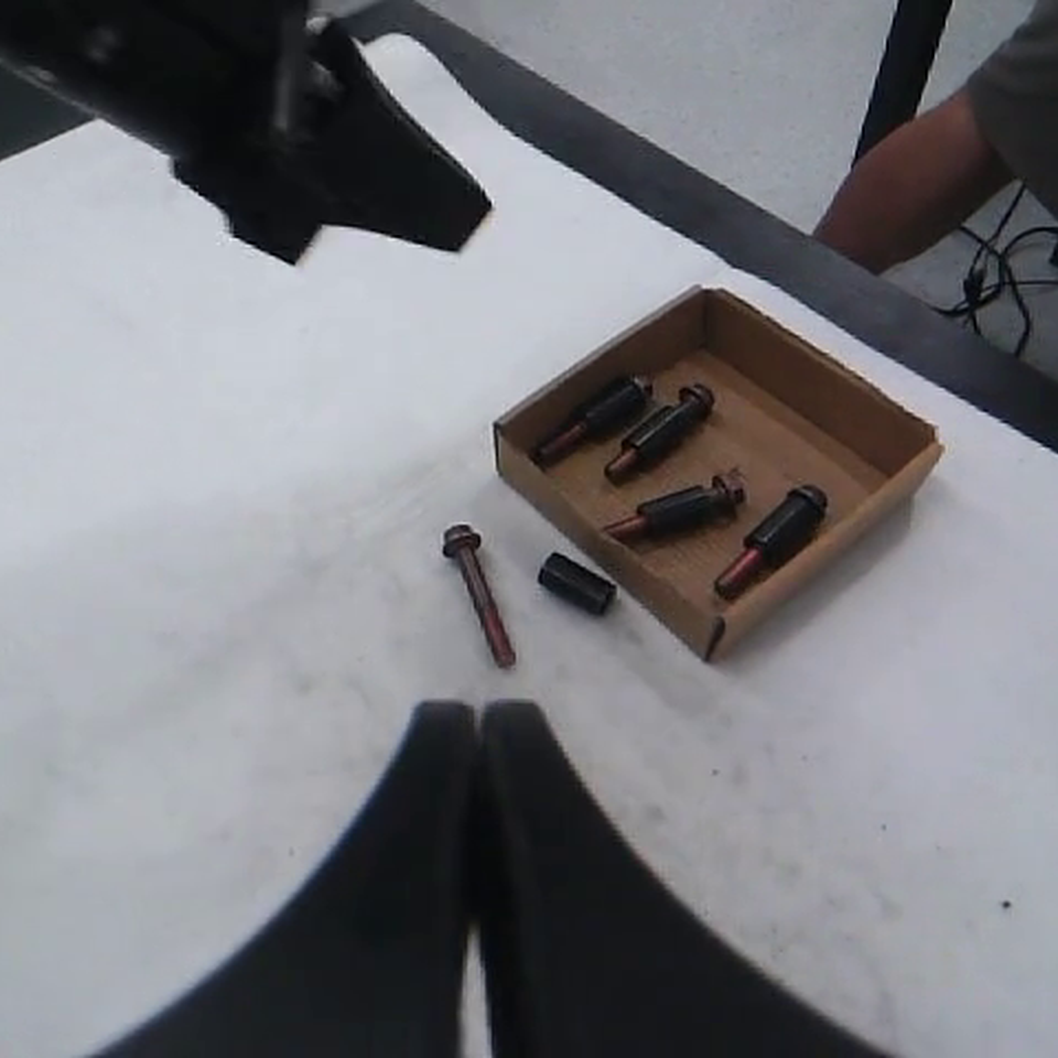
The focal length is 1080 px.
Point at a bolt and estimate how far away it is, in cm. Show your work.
Location: (463, 541)
Edge pixels: (455, 525), (499, 666)
Size in the image = sqrt((499 - 455)^2 + (666 - 525)^2) = 148 px
Real size: about 7.2 cm
Distance from the camera = focal length * real size / size in the image = 1080 * 7.2 / 148 = 52.5 cm
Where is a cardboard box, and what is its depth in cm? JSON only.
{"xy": [796, 419], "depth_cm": 57.1}
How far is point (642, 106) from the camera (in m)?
1.914
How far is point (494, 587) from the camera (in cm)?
51.5
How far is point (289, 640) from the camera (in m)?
0.501
